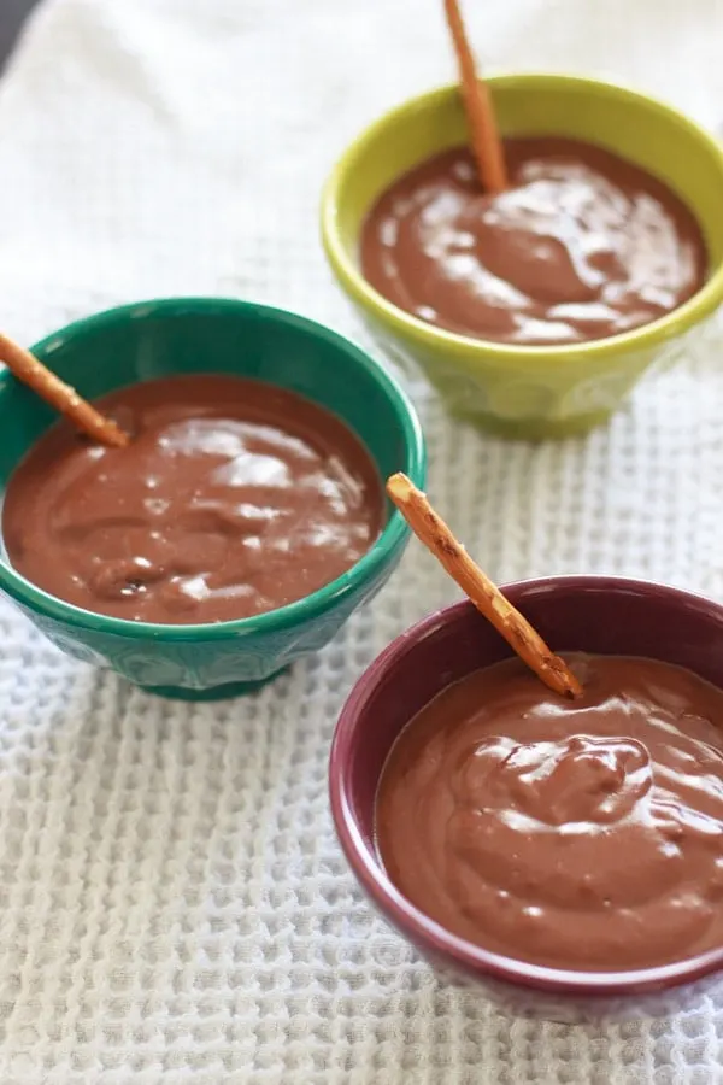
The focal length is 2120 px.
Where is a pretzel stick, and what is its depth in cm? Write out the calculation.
Pixel: (481, 587)
Edges: (389, 479), (572, 696)
Size in the image = sqrt((572 - 389)**2 + (696 - 479)**2) = 284 px
Physical size ~ 5.3 cm
Depth = focal length * physical size / size in the image = 2120 * 5.3 / 284 = 39.6 cm
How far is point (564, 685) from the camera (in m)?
0.400
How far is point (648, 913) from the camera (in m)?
0.368
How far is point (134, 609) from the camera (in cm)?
41.6
